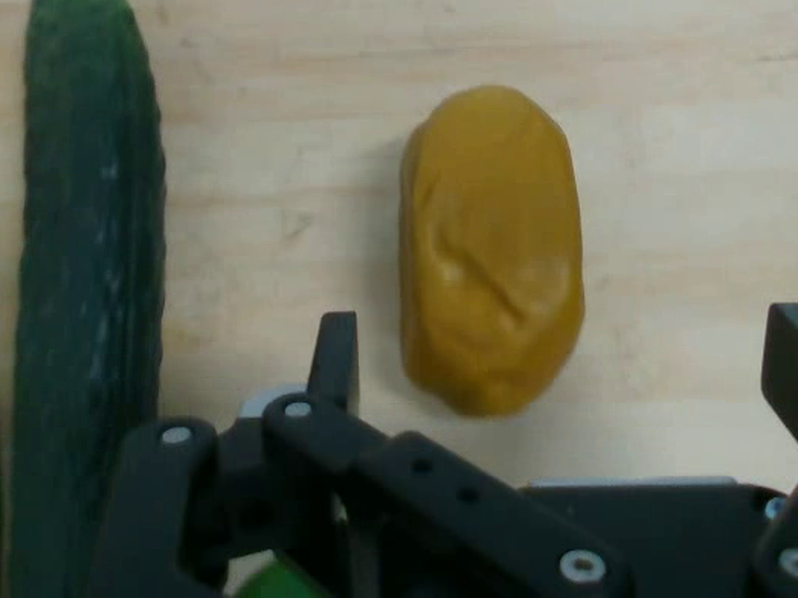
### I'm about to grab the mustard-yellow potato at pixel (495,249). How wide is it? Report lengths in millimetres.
Probably around 49mm.

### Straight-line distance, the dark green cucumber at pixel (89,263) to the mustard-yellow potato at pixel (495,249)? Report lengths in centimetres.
They're about 11.0cm apart.

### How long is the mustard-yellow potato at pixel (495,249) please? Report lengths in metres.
I'd put the mustard-yellow potato at pixel (495,249) at 0.090m.

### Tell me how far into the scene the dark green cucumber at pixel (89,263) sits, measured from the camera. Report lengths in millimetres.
Estimated at 253mm.

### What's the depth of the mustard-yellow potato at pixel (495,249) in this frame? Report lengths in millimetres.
The depth is 236mm.

